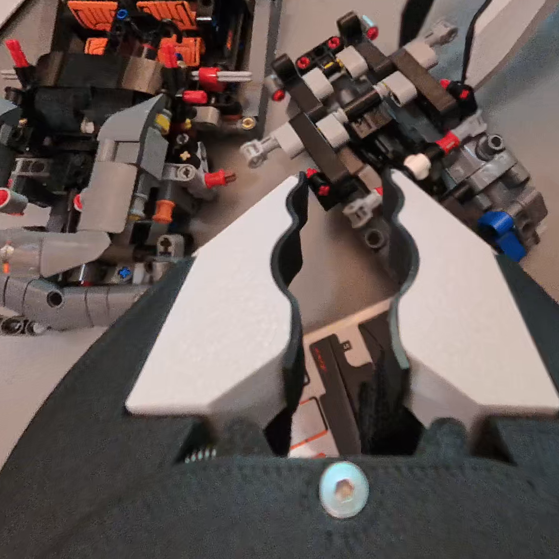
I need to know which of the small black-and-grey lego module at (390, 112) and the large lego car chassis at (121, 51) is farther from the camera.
The large lego car chassis.
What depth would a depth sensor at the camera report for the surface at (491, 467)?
2 inches.
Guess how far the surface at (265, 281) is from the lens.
3 inches.
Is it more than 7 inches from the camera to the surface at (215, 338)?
Nope.
